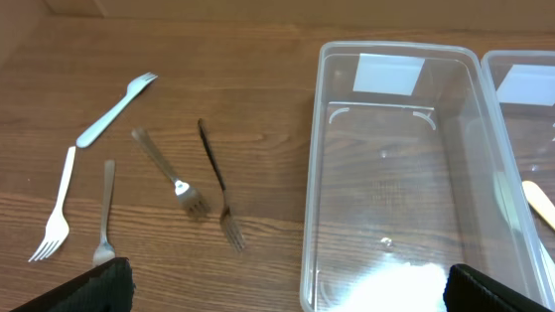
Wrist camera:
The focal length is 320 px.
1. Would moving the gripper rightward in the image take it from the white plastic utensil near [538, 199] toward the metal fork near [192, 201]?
no
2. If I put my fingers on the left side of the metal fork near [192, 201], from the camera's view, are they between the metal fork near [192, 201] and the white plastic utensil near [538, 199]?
no
